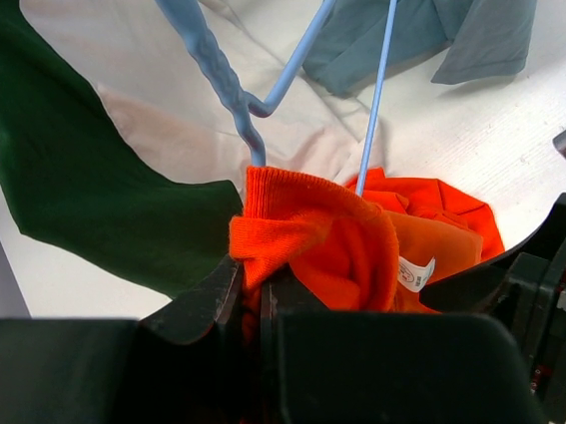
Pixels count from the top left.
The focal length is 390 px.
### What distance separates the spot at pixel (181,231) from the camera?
Roughly 35cm.

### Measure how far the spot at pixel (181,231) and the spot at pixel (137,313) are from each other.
Roughly 23cm.

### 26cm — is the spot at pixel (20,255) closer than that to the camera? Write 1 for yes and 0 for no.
0

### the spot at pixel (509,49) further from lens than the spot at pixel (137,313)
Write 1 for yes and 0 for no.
0

